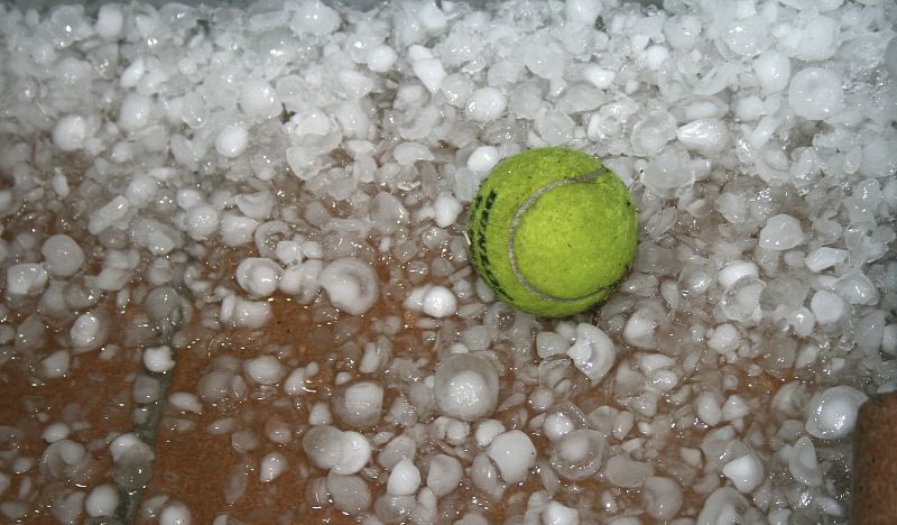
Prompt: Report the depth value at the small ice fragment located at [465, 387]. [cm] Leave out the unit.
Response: 55.2

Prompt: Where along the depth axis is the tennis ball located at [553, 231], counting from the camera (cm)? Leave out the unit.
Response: 51.1

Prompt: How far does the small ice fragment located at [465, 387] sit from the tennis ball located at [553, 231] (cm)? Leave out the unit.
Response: 8.1

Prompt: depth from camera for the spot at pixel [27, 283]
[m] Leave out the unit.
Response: 0.596

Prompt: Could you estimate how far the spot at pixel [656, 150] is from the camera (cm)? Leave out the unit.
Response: 58.6

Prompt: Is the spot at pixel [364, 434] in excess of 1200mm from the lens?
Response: nope

